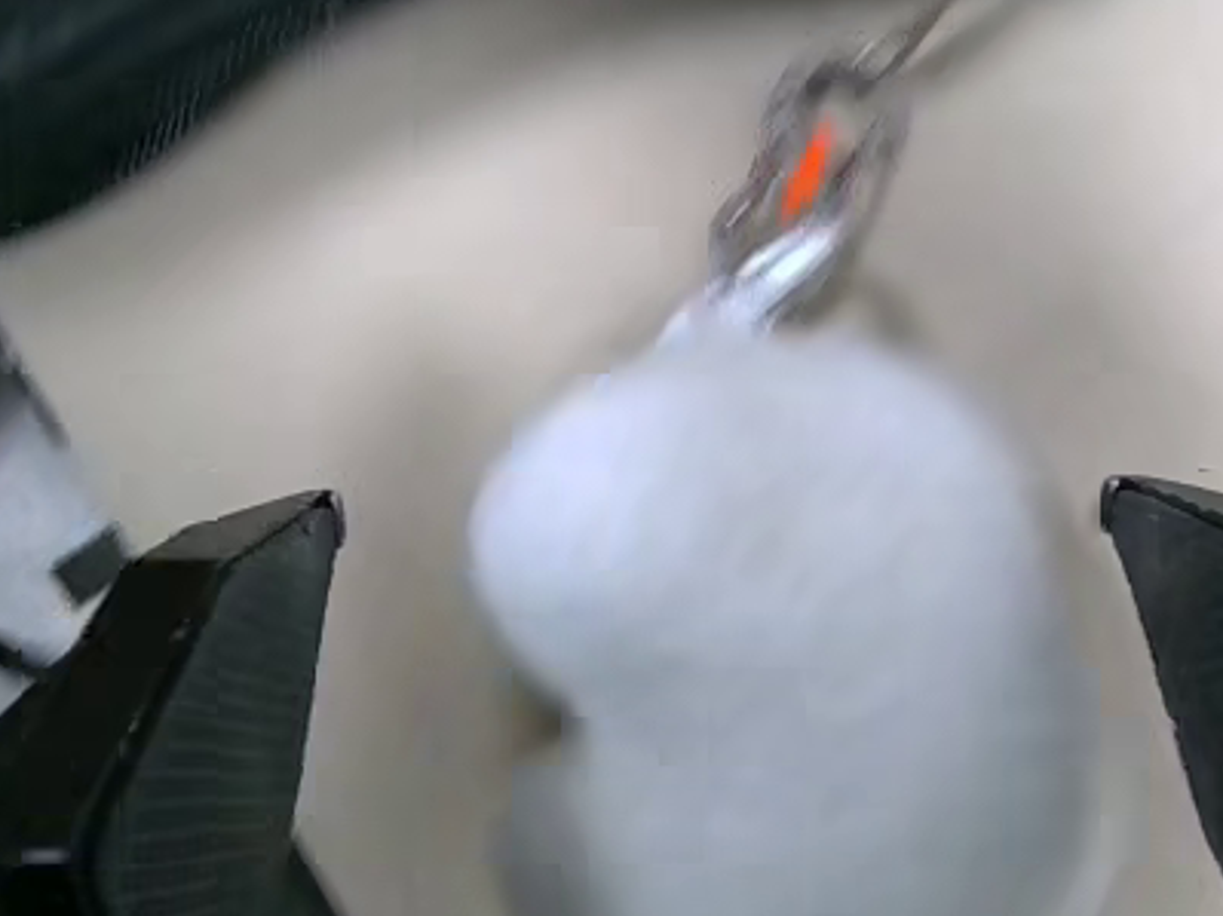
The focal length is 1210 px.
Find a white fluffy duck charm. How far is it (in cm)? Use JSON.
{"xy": [798, 837], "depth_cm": 9.4}
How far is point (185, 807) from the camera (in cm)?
6.9
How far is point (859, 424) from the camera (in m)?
0.097
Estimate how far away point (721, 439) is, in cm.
9.5
